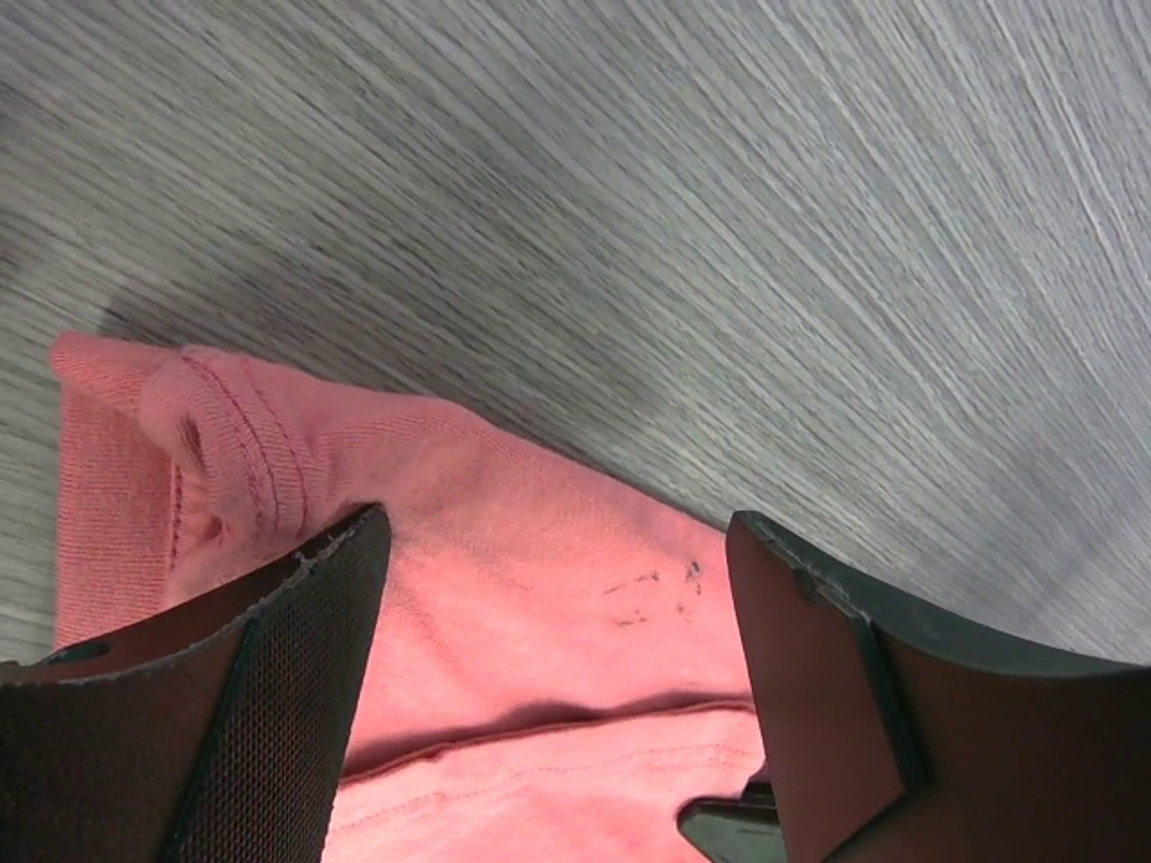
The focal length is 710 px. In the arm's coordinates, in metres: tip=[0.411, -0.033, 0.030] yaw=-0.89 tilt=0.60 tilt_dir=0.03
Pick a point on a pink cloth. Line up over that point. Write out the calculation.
Pink cloth: at (522, 540)
Going straight down, the gripper lands at: (541, 496)
Error right in the picture ≈ -0.005 m
Error up in the picture ≈ -0.010 m
Picture right, in the arm's axes = (cos(yaw), sin(yaw)) = (cos(-0.89), sin(-0.89)) = (0.629, -0.777)
Picture up, in the arm's axes = (-sin(yaw), cos(yaw)) = (0.777, 0.629)
Move = error right * picture right + error up * picture up = -0.005 * (0.629, -0.777) + (-0.010) * (0.777, 0.629) = (-0.011, -0.002) m
Goal = tip + move = (0.411, -0.033) + (-0.011, -0.002) = (0.400, -0.035) m
Distance to move = sqrt((-0.011)^2 + (-0.002)^2) = 0.011 m
Lined up before moving (within 0.02 m)? 0.011 < 0.02, so yes
